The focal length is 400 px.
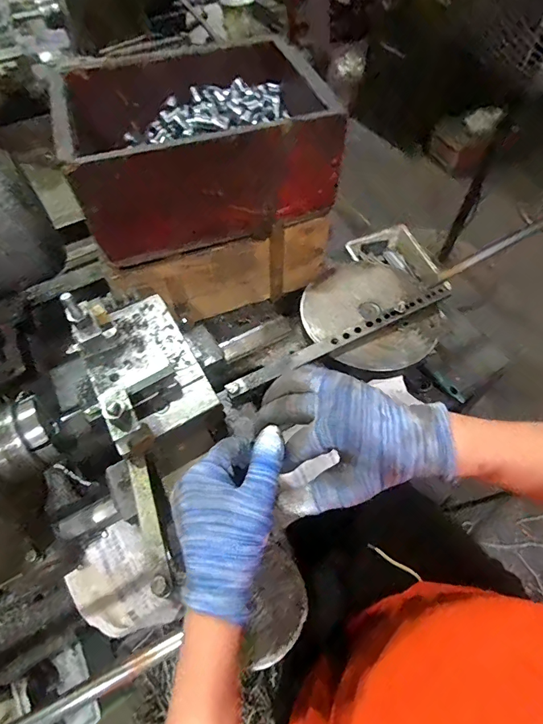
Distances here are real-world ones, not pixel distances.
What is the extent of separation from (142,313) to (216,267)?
0.184 meters

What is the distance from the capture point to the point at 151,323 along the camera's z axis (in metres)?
0.491

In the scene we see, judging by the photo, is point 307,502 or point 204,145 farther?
point 204,145

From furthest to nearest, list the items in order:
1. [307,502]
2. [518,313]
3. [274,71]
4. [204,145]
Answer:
1. [518,313]
2. [274,71]
3. [204,145]
4. [307,502]

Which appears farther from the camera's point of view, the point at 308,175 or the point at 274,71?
the point at 274,71

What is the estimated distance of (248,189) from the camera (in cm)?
54.5

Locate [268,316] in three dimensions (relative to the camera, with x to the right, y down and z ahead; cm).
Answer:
(-0.6, -8.6, 75.7)

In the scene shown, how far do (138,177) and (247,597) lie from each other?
457 millimetres

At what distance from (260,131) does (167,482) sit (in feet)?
1.367

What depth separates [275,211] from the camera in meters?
0.584

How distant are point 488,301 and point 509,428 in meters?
1.553

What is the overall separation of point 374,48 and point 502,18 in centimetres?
81.6

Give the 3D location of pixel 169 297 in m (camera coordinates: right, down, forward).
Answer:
(-0.164, -0.104, 0.651)

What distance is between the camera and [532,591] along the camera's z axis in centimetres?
50.3

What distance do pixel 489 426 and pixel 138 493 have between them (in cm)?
33.2

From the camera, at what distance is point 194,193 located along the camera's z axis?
52.8cm

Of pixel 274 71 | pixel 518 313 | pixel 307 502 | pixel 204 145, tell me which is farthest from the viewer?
pixel 518 313

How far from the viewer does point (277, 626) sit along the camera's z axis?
1.165 feet

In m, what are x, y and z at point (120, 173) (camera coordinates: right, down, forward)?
(-0.177, -0.220, 0.473)

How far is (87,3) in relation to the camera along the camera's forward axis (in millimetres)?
940

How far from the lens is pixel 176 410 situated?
0.433 m

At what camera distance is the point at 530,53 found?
1.802 metres

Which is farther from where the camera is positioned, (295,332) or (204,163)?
(295,332)
